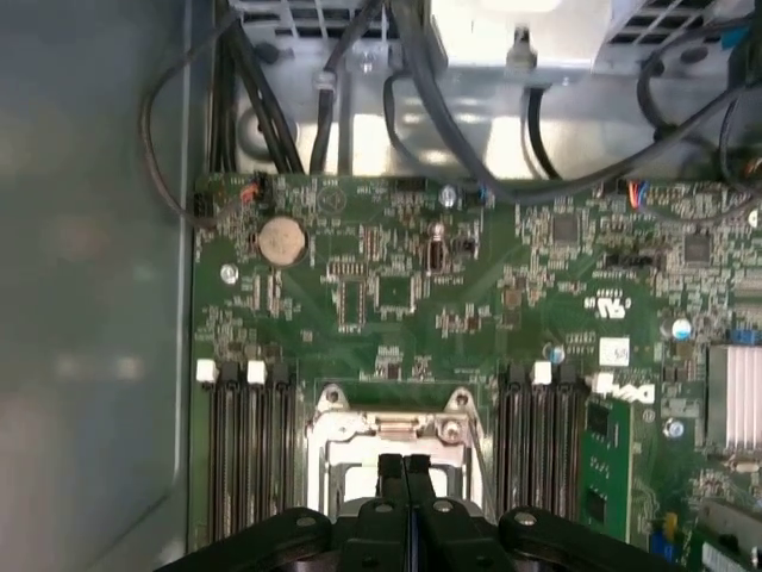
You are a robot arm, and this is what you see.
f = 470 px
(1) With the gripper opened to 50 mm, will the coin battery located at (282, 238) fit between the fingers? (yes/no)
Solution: yes
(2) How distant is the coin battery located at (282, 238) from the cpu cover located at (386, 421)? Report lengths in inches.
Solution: 3.5 in
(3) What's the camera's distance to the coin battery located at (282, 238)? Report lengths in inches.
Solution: 7.9 in
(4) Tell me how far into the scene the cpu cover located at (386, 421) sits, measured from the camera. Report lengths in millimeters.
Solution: 199 mm
